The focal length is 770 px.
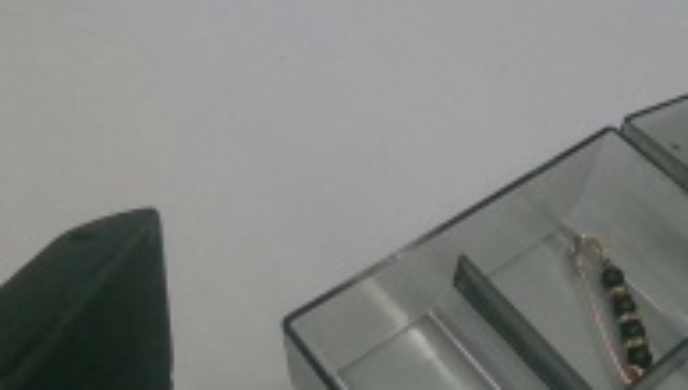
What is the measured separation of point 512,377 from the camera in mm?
230

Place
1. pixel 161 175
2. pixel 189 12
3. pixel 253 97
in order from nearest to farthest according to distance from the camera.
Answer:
pixel 161 175 < pixel 253 97 < pixel 189 12

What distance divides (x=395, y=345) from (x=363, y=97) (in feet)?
0.363

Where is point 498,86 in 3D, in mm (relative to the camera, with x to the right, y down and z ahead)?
(63, -44, 313)

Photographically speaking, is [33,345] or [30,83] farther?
[30,83]

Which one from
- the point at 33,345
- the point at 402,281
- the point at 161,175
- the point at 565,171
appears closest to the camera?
the point at 33,345

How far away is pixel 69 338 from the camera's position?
0.230 feet

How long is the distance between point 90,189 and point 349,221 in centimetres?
9.1

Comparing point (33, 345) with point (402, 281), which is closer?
point (33, 345)

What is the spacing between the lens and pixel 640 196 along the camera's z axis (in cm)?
24.5

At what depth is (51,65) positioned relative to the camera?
0.312 m

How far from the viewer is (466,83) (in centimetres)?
31.3

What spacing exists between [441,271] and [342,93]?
0.105m

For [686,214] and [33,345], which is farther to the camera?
[686,214]

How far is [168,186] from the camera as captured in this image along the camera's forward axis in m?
0.275

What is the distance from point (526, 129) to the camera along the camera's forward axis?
298mm

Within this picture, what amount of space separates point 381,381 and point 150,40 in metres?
0.177

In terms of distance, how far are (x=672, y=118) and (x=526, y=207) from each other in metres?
0.107

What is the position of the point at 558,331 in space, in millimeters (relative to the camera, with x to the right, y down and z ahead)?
(68, 43, 240)

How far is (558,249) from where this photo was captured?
259 mm

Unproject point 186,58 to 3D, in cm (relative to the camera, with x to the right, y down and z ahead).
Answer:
(-6.4, -5.5, 31.7)

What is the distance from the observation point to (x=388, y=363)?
9.14 inches

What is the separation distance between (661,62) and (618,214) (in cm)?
10.1
